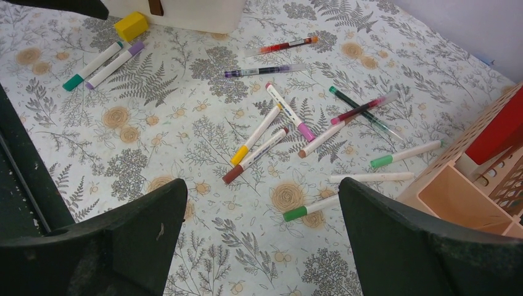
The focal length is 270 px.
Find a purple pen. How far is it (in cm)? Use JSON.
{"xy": [95, 80], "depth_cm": 43.1}
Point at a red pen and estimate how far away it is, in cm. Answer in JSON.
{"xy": [266, 49], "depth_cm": 48.3}
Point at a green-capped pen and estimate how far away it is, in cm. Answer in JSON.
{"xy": [382, 126], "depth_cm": 42.0}
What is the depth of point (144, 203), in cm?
10.3
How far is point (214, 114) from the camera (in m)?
0.423
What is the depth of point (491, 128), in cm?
26.7
